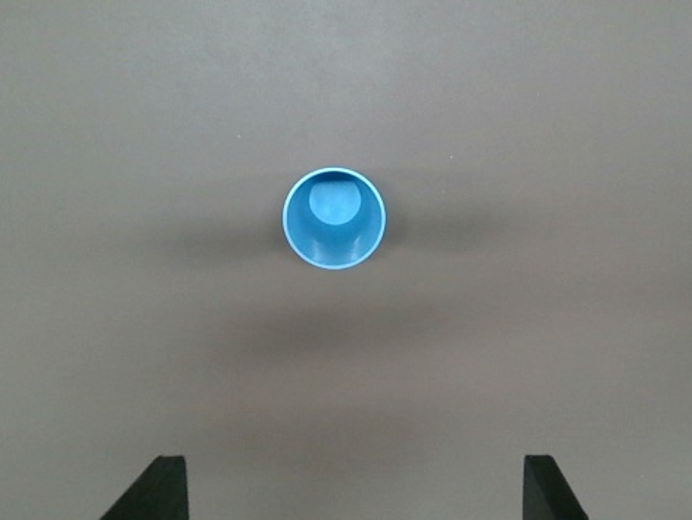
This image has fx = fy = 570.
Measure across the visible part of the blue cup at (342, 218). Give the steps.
Actual span ≈ 8.5 cm
Edge pixels: (283, 218), (385, 218)
Span in the image = 385 - 283 = 102 px
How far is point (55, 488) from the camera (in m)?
0.58
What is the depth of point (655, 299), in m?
0.59
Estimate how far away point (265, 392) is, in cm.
57.4
